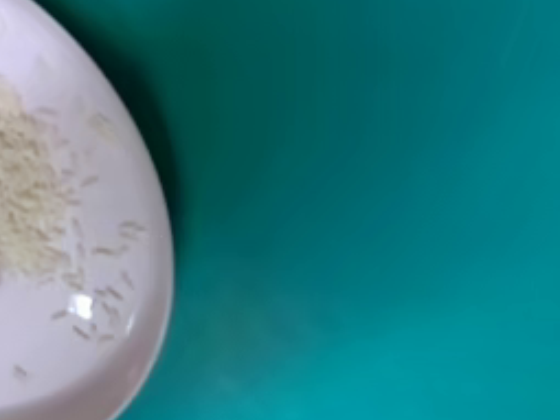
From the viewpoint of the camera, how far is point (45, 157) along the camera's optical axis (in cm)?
22.1

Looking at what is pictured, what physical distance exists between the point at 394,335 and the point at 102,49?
132 mm

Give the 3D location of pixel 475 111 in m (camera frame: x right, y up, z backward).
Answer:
(0.058, 0.029, -0.214)

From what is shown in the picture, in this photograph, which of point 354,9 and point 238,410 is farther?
point 238,410

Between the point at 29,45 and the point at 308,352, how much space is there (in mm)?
133

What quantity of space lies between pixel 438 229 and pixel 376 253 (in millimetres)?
21

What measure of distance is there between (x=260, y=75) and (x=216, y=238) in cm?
5.5

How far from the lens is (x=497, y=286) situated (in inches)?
9.21

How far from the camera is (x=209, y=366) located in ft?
0.826

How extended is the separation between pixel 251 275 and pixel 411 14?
0.095 m

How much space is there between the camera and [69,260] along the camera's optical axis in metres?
0.234

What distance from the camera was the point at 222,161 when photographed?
0.738 feet

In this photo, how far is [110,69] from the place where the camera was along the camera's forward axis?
0.217 metres

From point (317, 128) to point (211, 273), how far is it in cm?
6.0

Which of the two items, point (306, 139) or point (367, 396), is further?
point (367, 396)

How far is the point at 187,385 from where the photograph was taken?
0.836ft

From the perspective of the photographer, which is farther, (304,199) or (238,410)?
(238,410)

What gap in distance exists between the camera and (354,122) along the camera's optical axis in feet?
0.714

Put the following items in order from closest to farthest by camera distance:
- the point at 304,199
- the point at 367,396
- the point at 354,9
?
1. the point at 354,9
2. the point at 304,199
3. the point at 367,396

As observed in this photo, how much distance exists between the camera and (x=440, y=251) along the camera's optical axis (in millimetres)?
231

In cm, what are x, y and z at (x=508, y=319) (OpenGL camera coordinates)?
(7.7, -3.7, -23.8)

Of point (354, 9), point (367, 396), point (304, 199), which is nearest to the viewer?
point (354, 9)

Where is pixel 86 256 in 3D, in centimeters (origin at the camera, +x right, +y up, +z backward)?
(-6.4, -1.5, -23.4)
